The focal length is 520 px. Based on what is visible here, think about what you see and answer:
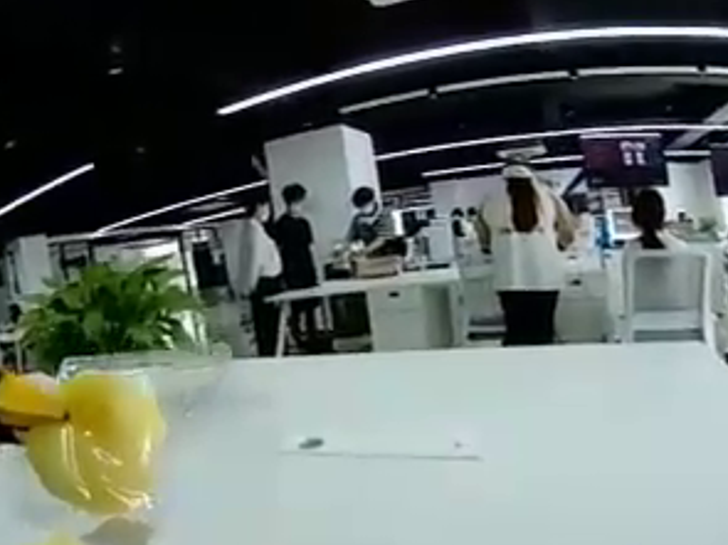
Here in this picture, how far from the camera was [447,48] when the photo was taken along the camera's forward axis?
3765 mm

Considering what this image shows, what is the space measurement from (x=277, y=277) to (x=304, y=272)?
0.284 metres

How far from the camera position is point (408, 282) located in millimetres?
3414

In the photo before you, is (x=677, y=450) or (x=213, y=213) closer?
(x=677, y=450)

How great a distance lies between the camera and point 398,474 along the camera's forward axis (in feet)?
1.943

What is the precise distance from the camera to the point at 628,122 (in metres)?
5.323

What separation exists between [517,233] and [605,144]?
113.6 cm

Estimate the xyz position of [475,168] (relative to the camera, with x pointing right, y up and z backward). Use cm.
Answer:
(134.9, 128.6, -616.9)

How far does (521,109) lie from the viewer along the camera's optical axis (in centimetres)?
583.3

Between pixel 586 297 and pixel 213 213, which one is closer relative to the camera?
pixel 586 297

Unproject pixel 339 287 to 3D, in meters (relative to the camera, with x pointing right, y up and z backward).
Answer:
(-0.173, -0.104, -3.677)

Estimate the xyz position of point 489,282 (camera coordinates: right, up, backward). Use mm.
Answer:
(856, -46, -3490)

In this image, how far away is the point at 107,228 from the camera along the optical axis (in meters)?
5.418

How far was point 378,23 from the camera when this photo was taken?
11.681 feet

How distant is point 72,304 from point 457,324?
301.9 centimetres

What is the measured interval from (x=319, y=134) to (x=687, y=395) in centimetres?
528.9

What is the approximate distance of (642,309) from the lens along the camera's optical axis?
84.82 inches

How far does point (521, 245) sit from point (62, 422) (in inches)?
101.38

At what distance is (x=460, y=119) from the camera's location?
608.8cm

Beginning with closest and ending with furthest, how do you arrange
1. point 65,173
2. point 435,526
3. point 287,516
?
1. point 435,526
2. point 287,516
3. point 65,173

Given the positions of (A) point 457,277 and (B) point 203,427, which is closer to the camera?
(B) point 203,427

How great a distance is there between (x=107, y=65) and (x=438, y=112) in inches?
148.05

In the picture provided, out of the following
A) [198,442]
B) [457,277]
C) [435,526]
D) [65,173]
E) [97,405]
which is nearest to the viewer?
[97,405]
